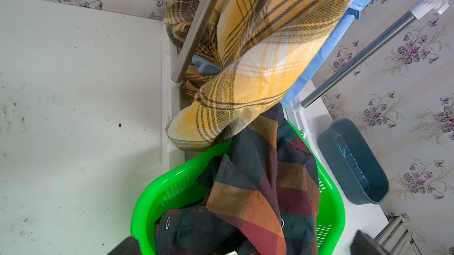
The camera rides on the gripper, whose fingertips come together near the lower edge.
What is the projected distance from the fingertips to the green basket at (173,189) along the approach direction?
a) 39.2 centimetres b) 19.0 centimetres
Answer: b
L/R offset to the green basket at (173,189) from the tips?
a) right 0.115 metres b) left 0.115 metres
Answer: b
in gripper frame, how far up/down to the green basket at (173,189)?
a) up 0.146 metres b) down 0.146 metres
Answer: b
